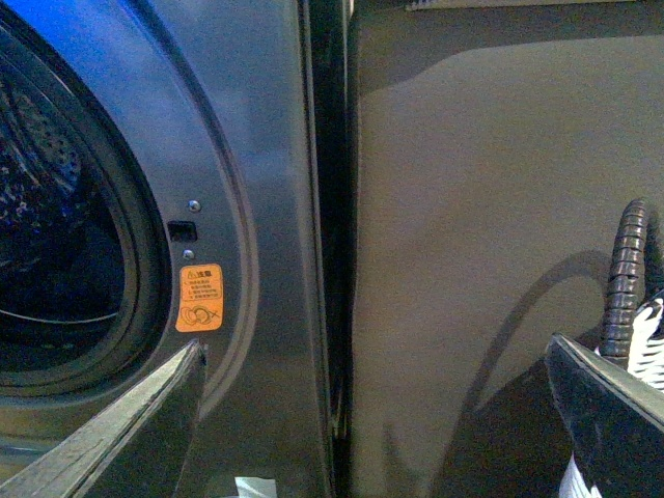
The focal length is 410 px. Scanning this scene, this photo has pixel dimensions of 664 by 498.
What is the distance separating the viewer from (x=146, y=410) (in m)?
0.074

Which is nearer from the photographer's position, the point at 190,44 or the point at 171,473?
the point at 171,473

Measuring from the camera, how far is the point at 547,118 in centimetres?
23.7

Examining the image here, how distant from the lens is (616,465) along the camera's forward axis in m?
0.078

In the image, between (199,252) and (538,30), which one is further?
(199,252)

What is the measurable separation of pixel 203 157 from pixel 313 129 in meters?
0.068

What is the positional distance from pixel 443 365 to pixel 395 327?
0.054m

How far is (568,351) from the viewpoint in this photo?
92 mm

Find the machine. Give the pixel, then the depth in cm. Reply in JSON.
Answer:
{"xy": [260, 208], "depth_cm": 26.4}

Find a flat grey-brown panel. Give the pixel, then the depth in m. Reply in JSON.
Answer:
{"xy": [498, 208], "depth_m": 0.265}

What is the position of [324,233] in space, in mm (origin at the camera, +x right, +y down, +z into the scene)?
(-6, -14, 295)

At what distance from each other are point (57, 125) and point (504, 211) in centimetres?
28.7

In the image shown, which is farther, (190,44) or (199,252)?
(199,252)

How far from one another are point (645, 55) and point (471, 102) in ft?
0.300

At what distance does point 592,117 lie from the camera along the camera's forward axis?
0.235 m

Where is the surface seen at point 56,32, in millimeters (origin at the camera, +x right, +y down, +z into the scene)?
(-148, -119, 220)

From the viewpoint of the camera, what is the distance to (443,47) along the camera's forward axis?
22.5cm

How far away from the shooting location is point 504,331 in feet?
1.015

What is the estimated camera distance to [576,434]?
89 mm

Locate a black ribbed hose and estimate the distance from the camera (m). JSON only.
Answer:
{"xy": [625, 281], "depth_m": 0.169}
